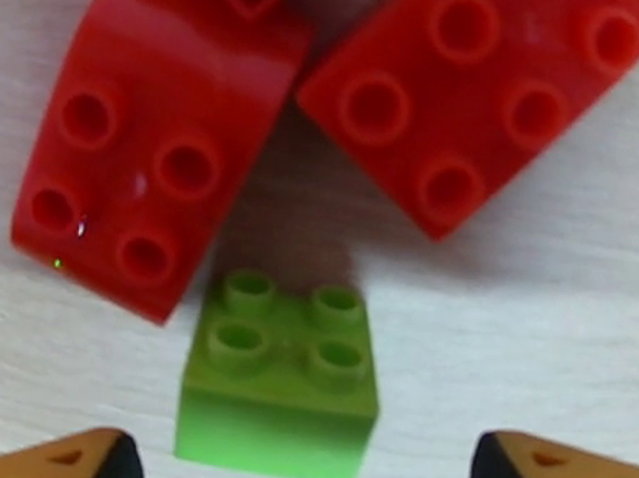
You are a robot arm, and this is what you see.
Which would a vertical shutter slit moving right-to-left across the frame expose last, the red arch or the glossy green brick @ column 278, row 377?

The red arch

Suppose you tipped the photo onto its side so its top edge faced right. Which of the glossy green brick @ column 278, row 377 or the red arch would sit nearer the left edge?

The glossy green brick

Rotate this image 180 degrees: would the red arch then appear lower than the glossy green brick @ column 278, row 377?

Yes

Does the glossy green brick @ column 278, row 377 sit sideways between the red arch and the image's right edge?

Yes

